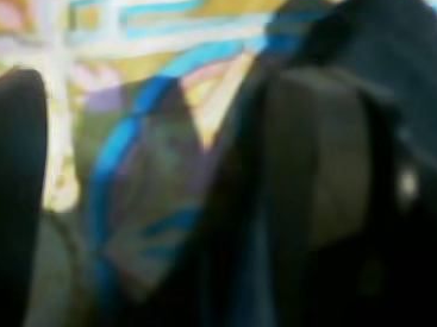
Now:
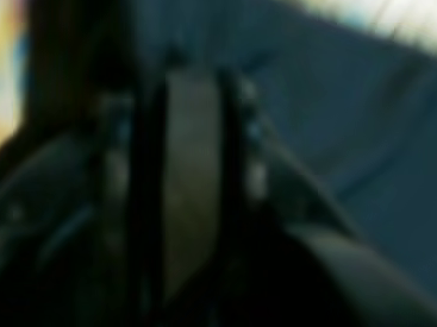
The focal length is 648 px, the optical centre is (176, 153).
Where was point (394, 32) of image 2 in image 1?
out of view
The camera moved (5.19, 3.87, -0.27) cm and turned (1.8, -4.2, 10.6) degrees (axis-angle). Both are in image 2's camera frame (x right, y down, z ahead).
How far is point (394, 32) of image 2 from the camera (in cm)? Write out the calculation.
Match in image 1: out of view, so can't triangulate
Depth: about 16.8 cm
